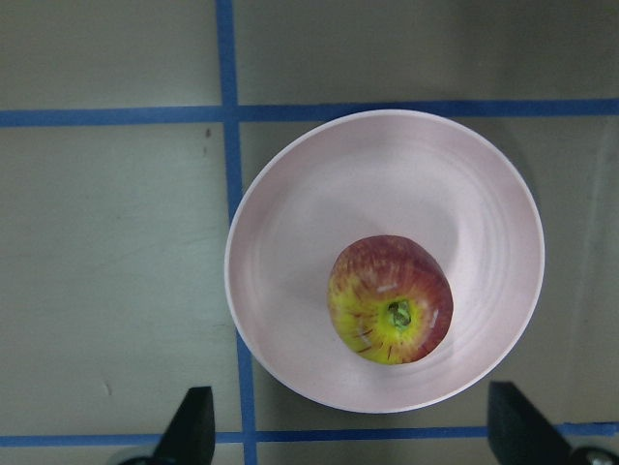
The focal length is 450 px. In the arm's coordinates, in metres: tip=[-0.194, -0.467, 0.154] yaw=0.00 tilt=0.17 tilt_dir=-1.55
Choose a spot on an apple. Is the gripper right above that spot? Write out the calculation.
Apple: at (390, 299)
Where the gripper would land: (334, 299)
Error right in the picture ≈ 0.029 m
Error up in the picture ≈ 0.003 m
Picture right, in the arm's axes = (cos(yaw), sin(yaw)) = (cos(0.00), sin(0.00)) = (1.000, 0.000)
Picture up, in the arm's axes = (-sin(yaw), cos(yaw)) = (0.000, 1.000)
Move = error right × picture right + error up × picture up = 0.029 × (1.000, 0.000) + 0.003 × (0.000, 1.000) = (0.029, 0.003) m
New position = tip + move = (-0.194, -0.467) + (0.029, 0.003) = (-0.165, -0.464) m
Distance to move = √(0.029² + 0.003²) = 0.029 m
Lined up (within 0.02 m)? 0.029 ≥ 0.02, so no
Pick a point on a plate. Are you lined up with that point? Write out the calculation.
Plate: at (413, 174)
Where the gripper would land: (334, 299)
Error right in the picture ≈ 0.053 m
Error up in the picture ≈ 0.059 m
Picture right, in the arm's axes = (cos(yaw), sin(yaw)) = (cos(0.00), sin(0.00)) = (1.000, 0.000)
Picture up, in the arm's axes = (-sin(yaw), cos(yaw)) = (0.000, 1.000)
Move = error right × picture right + error up × picture up = 0.053 × (1.000, 0.000) + 0.059 × (0.000, 1.000) = (0.053, 0.059) m
New position = tip + move = (-0.194, -0.467) + (0.053, 0.059) = (-0.141, -0.408) m
Distance to move = √(0.053² + 0.059²) = 0.079 m
Lined up (within 0.02 m)? 0.079 ≥ 0.02, so no
